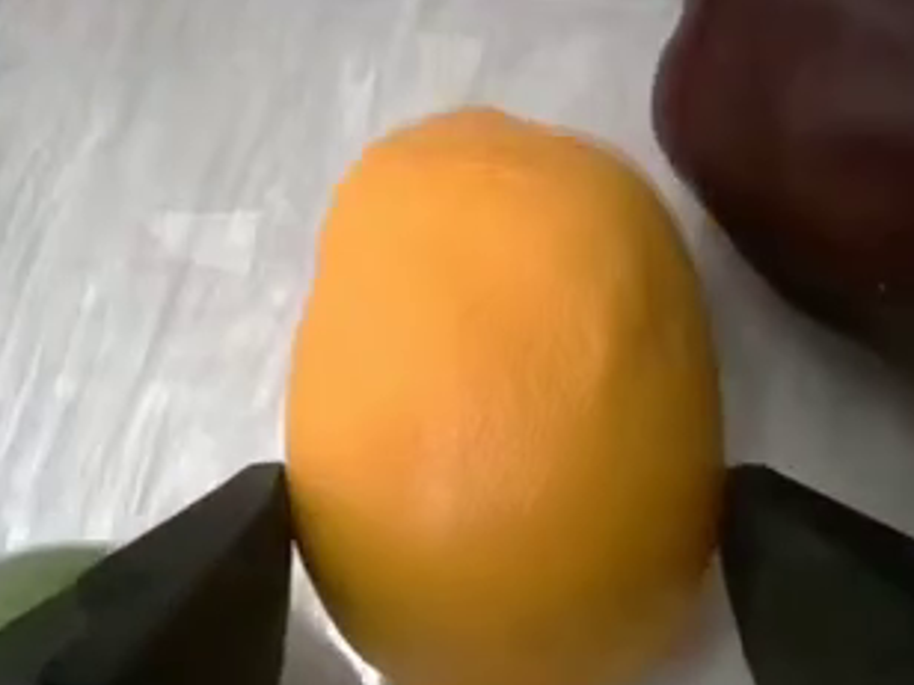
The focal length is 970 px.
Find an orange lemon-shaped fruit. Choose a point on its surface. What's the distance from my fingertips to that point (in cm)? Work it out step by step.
Where the fingertips would meet: at (508, 515), depth: about 11.0 cm
Orange lemon-shaped fruit: at (497, 425), depth: about 9.3 cm
Forward = object depth - fingertip depth = 9.3 - 11.0 = -1.7 cm
Right of the fingertips: about -0.3 cm
Down from the fingertips: about -1.2 cm
Straight-line distance = sqrt(forward^2 + right^2 + down^2) = sqrt((-1.7)^2 + (-0.3)^2 + (-1.2)^2) = 2.1 cm
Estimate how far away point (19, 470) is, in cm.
15.8
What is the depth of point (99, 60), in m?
0.184
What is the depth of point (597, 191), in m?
0.104
